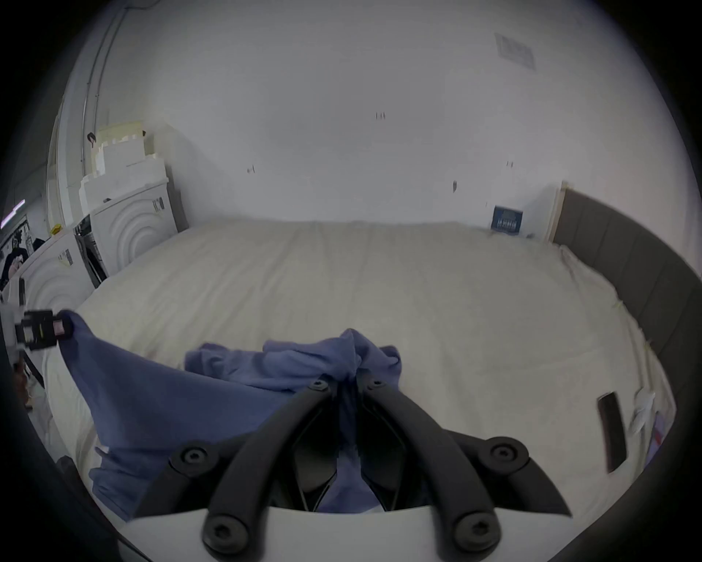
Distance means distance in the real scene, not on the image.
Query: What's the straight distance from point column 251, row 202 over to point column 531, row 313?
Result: 123.3 centimetres
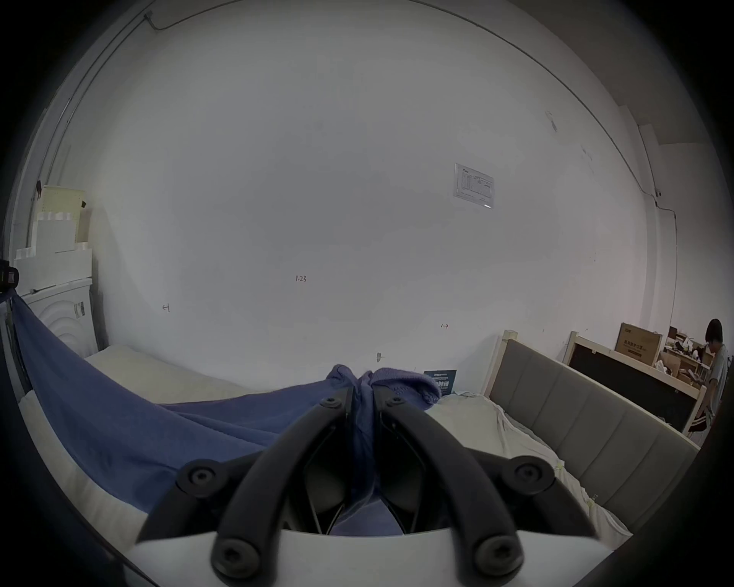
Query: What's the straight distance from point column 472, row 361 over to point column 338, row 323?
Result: 68.4 centimetres
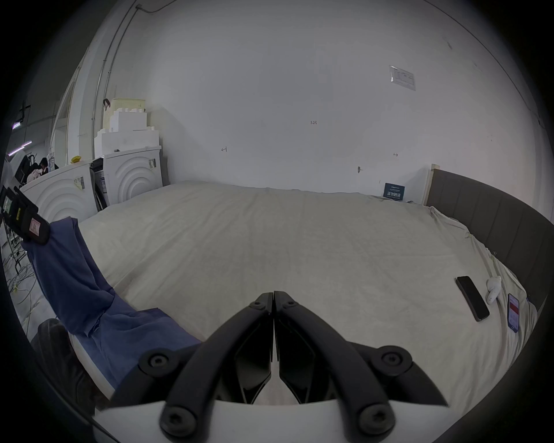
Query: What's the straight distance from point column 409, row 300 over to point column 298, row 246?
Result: 30.6 centimetres
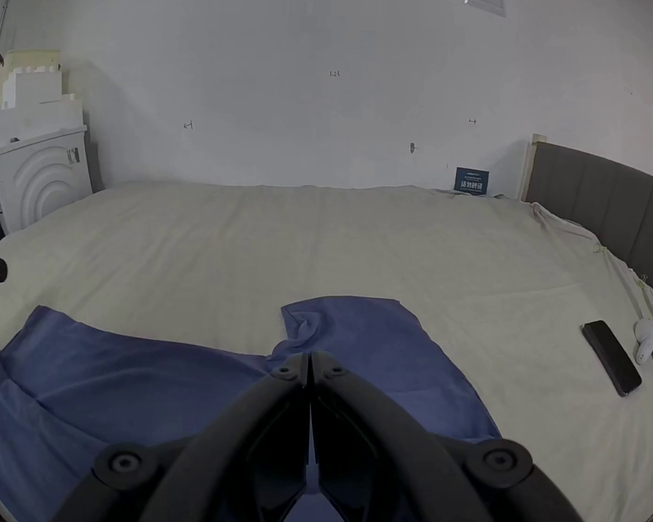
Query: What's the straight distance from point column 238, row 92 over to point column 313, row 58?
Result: 33.9 centimetres
